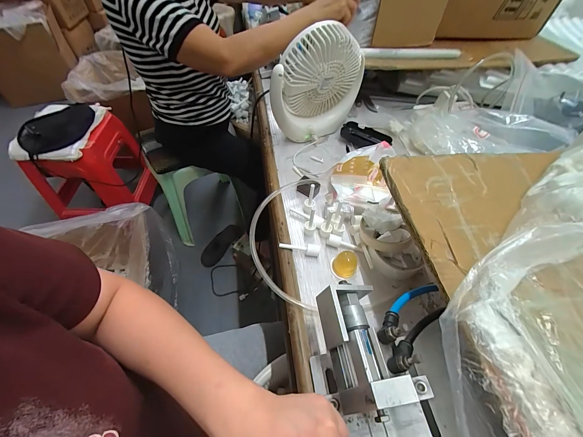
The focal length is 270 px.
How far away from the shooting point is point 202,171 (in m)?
0.96

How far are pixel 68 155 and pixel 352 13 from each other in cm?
98.7

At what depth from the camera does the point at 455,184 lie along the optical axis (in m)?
0.34

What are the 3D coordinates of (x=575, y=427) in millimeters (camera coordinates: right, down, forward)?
(186, 137, 177)

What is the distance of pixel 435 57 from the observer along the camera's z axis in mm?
609

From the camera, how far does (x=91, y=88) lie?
114.8cm

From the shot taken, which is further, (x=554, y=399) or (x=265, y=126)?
(x=265, y=126)

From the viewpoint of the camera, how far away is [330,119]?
0.61 m

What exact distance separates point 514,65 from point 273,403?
0.80 m

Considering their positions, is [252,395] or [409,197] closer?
[252,395]

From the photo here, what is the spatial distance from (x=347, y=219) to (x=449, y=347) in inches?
11.02

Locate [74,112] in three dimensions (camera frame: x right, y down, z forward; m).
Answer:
(-0.826, -0.403, 1.015)

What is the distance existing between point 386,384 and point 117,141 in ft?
4.16

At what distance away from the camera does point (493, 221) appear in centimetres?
30.3

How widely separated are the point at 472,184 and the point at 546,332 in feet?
0.60

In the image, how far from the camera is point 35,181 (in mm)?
1020

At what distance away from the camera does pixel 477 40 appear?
27.42 inches

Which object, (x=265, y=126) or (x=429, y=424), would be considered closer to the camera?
(x=429, y=424)

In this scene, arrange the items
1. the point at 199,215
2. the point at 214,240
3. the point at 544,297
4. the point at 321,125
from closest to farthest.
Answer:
the point at 544,297
the point at 321,125
the point at 214,240
the point at 199,215

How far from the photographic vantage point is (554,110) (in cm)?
63.2

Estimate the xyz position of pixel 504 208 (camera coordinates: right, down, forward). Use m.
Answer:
(0.252, -0.012, 0.318)

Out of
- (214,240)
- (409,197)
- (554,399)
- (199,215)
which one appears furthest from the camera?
(199,215)

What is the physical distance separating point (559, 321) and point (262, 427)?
26.6 cm
